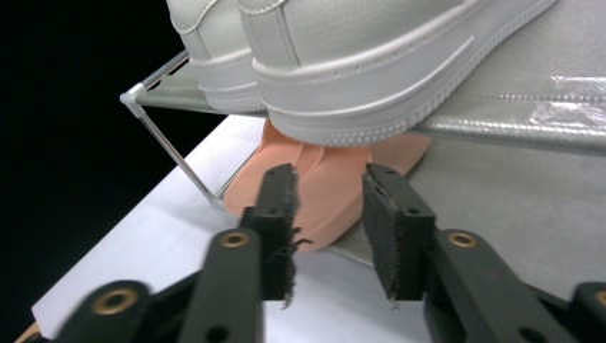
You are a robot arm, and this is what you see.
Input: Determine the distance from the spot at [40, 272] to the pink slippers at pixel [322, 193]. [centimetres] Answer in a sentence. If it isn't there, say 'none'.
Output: The 3D distance between the spot at [40, 272] and the pink slippers at pixel [322, 193] comes to 101.8 cm.
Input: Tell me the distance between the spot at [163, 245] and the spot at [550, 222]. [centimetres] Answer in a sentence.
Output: A string stretched from the spot at [163, 245] to the spot at [550, 222] would measure 44.7 cm.
